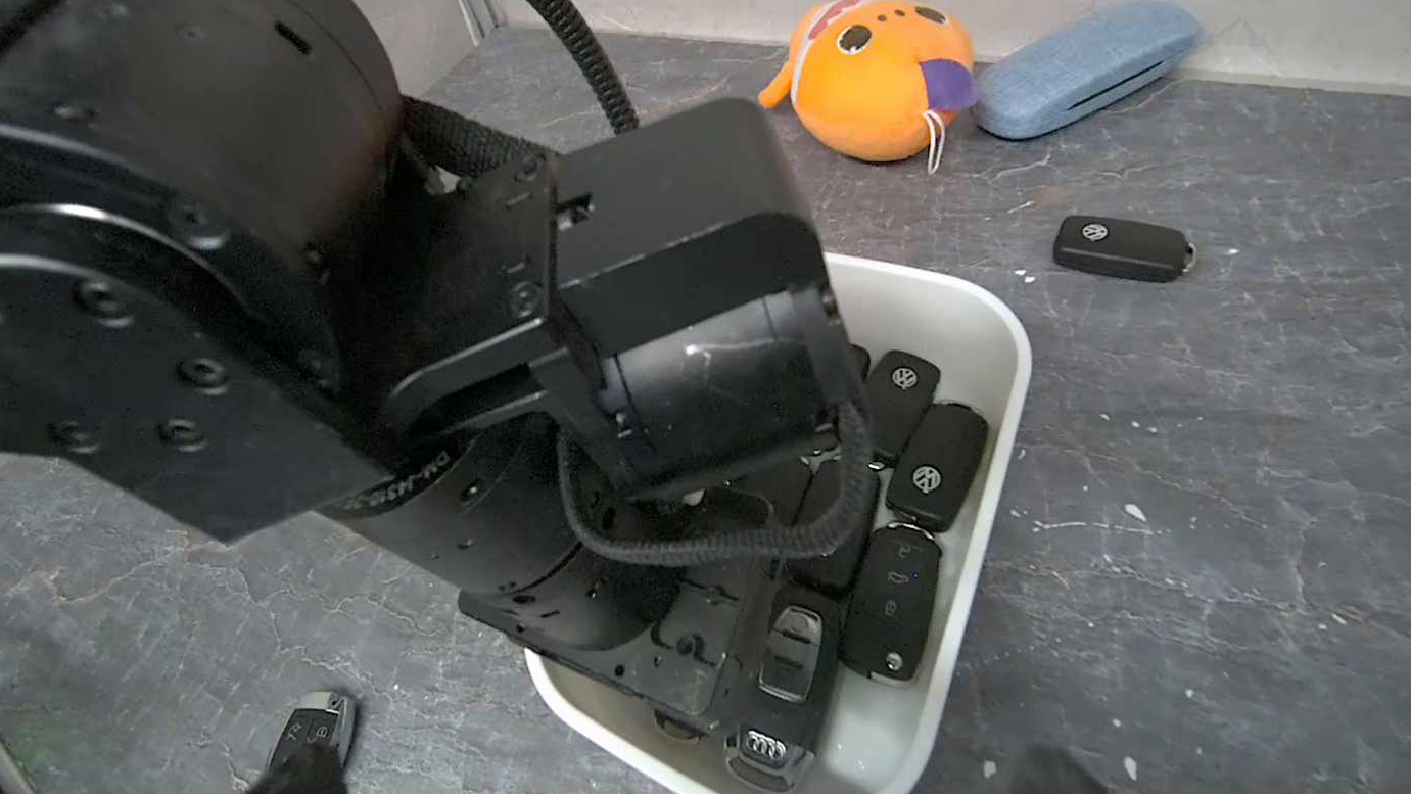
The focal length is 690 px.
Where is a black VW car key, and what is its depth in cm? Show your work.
Location: (890, 609)
Edge pixels: (874, 676), (909, 527)
Size in pixels = √((909 − 874)² + (676 − 527)²) = 153 px
True size ≈ 6.5 cm
Distance = focal length × true size ÷ size in pixels = 690 × 6.5 ÷ 153 = 29.3 cm
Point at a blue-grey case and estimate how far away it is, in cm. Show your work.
Location: (1128, 43)
Edge pixels: (977, 118), (1191, 16)
Size in pixels = √((1191 − 977)² + (118 − 16)²) = 237 px
True size ≈ 16.0 cm
Distance = focal length × true size ÷ size in pixels = 690 × 16.0 ÷ 237 = 46.6 cm
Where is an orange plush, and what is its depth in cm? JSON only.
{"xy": [877, 78], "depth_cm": 43.5}
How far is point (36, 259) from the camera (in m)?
0.08
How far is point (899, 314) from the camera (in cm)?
36.6
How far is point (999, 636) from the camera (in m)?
0.30
